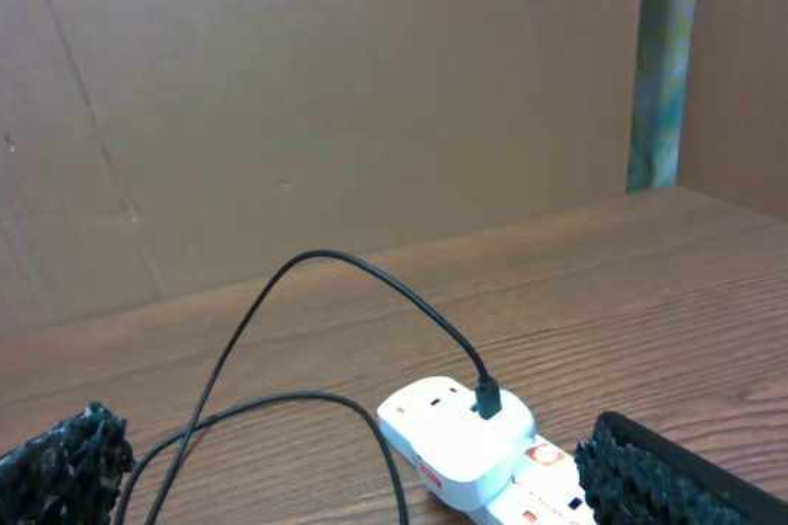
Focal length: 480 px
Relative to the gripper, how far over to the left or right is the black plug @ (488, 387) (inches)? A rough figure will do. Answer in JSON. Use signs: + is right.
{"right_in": 3}

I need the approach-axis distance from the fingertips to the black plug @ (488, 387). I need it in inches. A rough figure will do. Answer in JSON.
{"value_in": 5}

